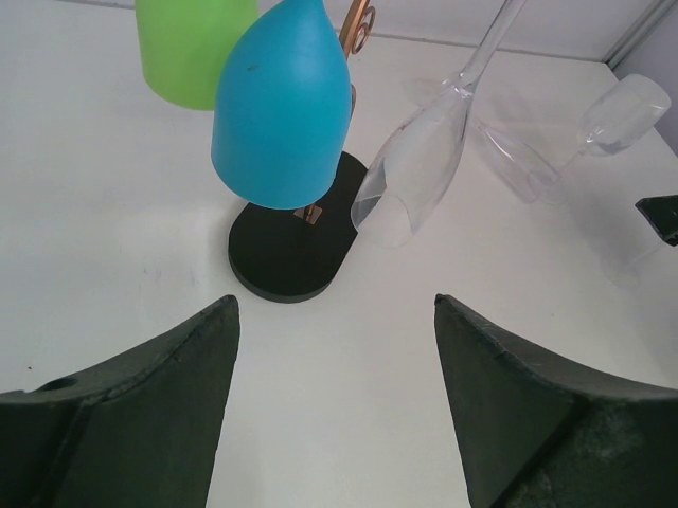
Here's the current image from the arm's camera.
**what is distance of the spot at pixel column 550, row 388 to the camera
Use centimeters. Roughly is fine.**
7 centimeters

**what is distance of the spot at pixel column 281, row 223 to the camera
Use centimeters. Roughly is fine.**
44 centimeters

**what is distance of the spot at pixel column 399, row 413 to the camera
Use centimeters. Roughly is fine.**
39 centimeters

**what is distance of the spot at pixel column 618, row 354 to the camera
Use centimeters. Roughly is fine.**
49 centimeters

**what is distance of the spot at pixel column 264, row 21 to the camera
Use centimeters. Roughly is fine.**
20 centimeters

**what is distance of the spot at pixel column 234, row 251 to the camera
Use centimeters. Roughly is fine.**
41 centimeters

